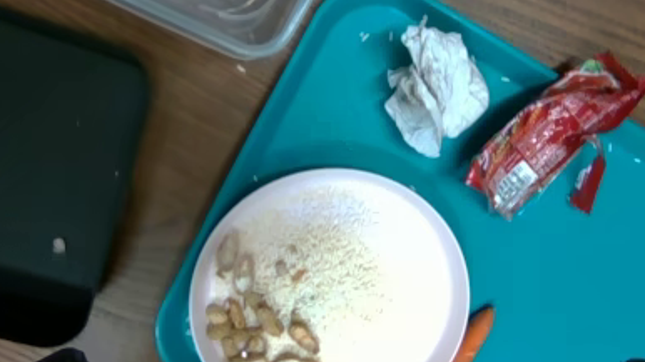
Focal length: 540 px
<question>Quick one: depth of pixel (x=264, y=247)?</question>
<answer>36 centimetres.</answer>
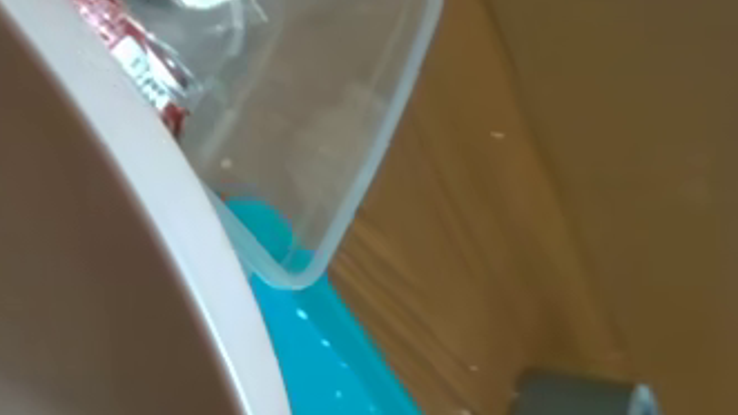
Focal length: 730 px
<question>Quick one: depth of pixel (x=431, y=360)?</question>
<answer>55 centimetres.</answer>
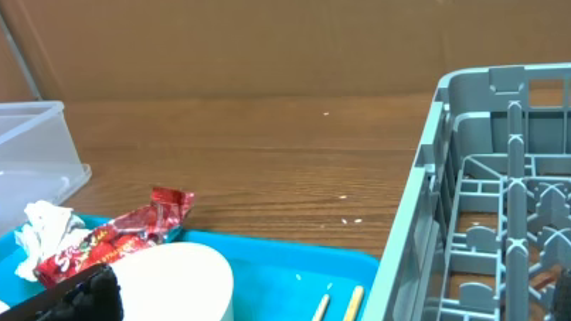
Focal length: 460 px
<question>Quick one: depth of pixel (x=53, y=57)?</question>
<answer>93 centimetres.</answer>
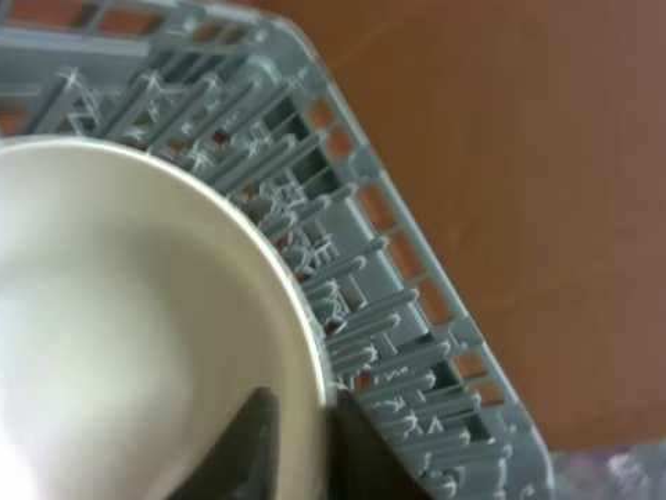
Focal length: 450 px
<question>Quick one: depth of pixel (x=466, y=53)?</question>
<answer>52 centimetres.</answer>
